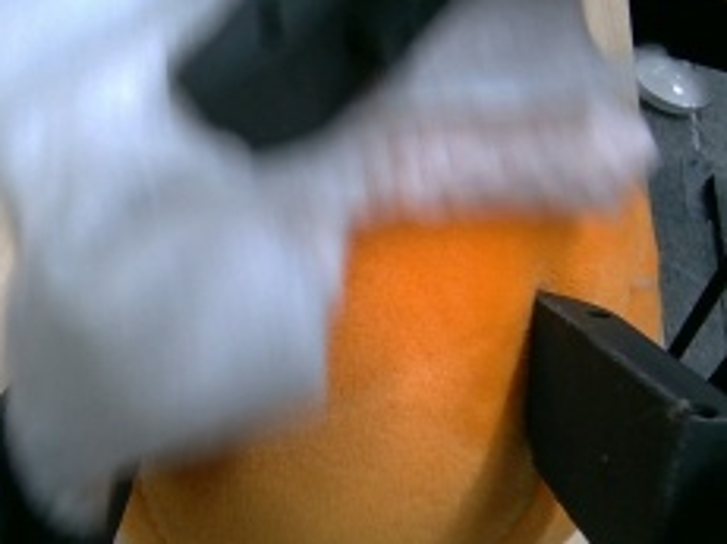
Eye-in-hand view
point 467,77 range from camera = 94 mm
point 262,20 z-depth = 69 mm
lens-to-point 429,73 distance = 92 mm
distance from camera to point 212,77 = 68 mm
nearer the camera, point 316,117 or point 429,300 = point 316,117
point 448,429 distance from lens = 100 mm
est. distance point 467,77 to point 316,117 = 26 mm
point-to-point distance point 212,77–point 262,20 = 8 mm
